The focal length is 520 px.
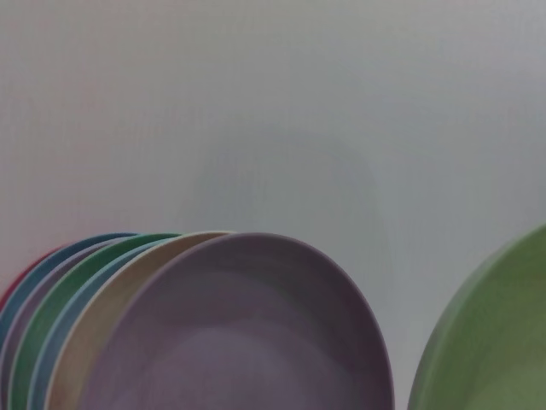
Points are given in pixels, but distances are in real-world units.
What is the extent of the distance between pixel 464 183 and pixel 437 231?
0.205ft

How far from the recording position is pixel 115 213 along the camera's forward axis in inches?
17.24

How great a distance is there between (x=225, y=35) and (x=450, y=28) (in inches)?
9.95

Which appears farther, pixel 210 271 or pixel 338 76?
pixel 338 76

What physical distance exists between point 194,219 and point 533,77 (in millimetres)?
422

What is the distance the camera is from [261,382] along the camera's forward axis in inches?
11.66

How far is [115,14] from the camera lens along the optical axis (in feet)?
1.461

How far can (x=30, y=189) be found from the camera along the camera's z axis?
0.416m

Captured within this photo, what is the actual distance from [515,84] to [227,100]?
1.101 feet

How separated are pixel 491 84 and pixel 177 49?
34.6 centimetres

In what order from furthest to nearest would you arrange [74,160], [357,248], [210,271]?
[357,248], [74,160], [210,271]

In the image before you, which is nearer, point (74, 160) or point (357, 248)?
point (74, 160)

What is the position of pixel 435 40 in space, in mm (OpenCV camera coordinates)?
(178, -177, 556)

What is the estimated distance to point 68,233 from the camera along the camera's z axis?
0.424 meters

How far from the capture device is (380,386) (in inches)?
11.97

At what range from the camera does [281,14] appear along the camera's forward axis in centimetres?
49.6

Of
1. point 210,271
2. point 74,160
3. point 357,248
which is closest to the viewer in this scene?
point 210,271

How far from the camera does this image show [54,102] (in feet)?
1.400

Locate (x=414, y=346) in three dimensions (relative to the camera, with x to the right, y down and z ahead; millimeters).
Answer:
(146, 138, 520)

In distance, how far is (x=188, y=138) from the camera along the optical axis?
46.2 cm

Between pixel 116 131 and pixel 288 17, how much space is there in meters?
0.197

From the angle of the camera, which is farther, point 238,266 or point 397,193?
point 397,193

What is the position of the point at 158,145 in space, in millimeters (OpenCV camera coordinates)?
(-95, -54, 453)
